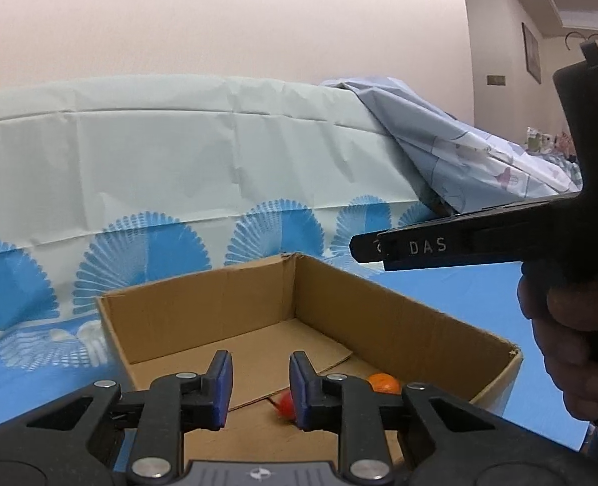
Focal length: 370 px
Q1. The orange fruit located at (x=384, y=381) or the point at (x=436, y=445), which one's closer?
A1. the point at (x=436, y=445)

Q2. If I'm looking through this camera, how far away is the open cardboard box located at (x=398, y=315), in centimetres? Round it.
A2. 40 centimetres

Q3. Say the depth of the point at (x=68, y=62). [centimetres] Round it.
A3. 61 centimetres

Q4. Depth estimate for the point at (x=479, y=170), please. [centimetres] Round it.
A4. 99 centimetres

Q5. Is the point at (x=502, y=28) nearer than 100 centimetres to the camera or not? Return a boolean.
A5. false

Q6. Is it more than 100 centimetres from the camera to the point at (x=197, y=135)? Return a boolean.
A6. false

